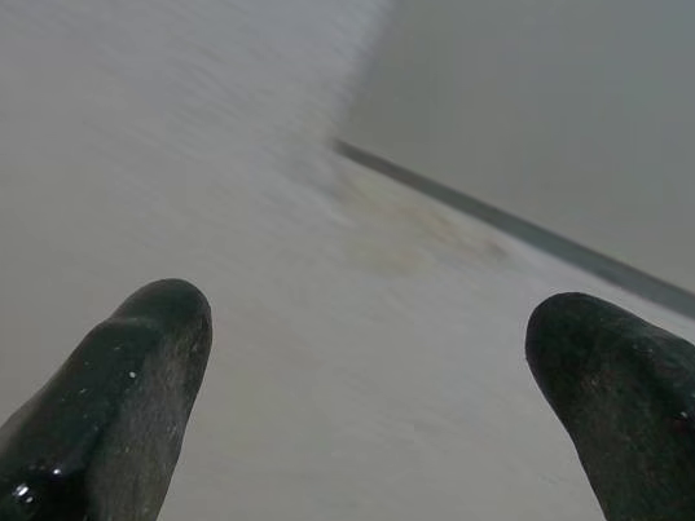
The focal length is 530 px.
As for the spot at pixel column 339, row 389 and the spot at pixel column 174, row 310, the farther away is the spot at pixel column 339, row 389.
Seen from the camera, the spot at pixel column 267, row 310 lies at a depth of 30.8 cm.
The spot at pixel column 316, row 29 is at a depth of 24.6 cm.
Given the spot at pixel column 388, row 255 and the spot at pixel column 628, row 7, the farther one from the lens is the spot at pixel column 388, row 255.
